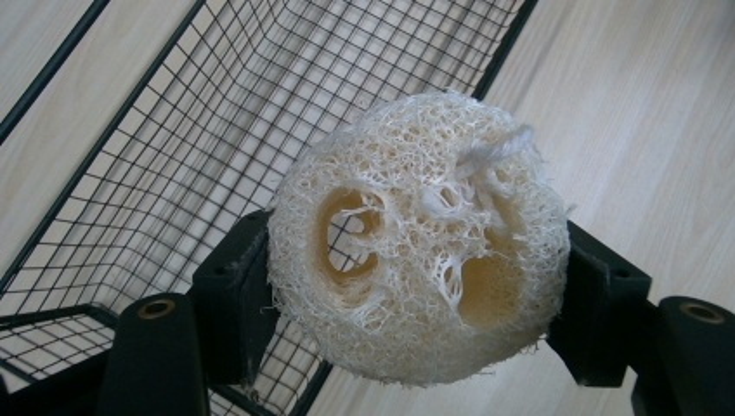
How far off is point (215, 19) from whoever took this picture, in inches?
Depth: 10 inches.
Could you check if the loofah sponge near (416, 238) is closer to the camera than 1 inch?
no
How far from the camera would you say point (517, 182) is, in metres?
About 0.08 metres from the camera.
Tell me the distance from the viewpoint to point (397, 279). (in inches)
3 inches, roughly.
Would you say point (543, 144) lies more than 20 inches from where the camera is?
no
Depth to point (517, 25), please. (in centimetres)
About 18 centimetres.
